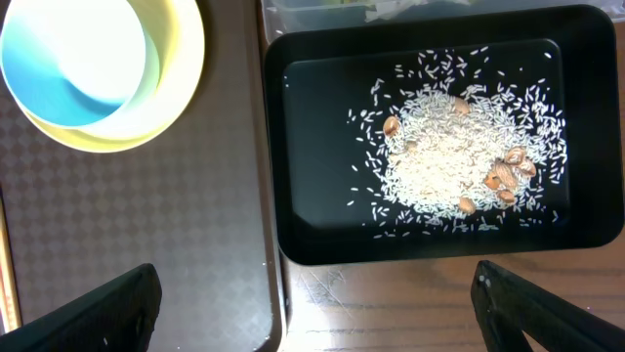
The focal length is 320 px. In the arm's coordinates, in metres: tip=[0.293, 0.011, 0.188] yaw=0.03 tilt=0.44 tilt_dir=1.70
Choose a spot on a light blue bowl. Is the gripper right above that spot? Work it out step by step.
Light blue bowl: pixel (68, 108)
Spot straight below the gripper: (320, 215)
Error right in the picture: about -0.230 m
Error up in the picture: about 0.096 m
Picture right, in the arm's axes = (cos(yaw), sin(yaw)) = (cos(0.03), sin(0.03)) = (1.000, 0.030)
Picture up, in the arm's axes = (-sin(yaw), cos(yaw)) = (-0.030, 1.000)
Move = error right * picture right + error up * picture up = -0.230 * (1.000, 0.030) + 0.096 * (-0.030, 1.000) = (-0.233, 0.089) m
New position = tip + move = (0.293, 0.011) + (-0.233, 0.089) = (0.060, 0.100) m
Length of the move = sqrt((-0.233)^2 + 0.089^2) = 0.249 m
Lined up (within 0.02 m)? 0.249 >= 0.02, so no
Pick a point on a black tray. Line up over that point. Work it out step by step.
Black tray: pixel (324, 65)
Spot straight below the gripper: (320, 215)
Error right in the picture: about 0.003 m
Error up in the picture: about 0.137 m
Picture right, in the arm's axes = (cos(yaw), sin(yaw)) = (cos(0.03), sin(0.03)) = (1.000, 0.030)
Picture up, in the arm's axes = (-sin(yaw), cos(yaw)) = (-0.030, 1.000)
Move = error right * picture right + error up * picture up = 0.003 * (1.000, 0.030) + 0.137 * (-0.030, 1.000) = (-0.001, 0.137) m
New position = tip + move = (0.293, 0.011) + (-0.001, 0.137) = (0.292, 0.148) m
Length of the move = sqrt((-0.001)^2 + 0.137^2) = 0.137 m
Lined up before the move (within 0.02 m)? 0.137 >= 0.02, so no
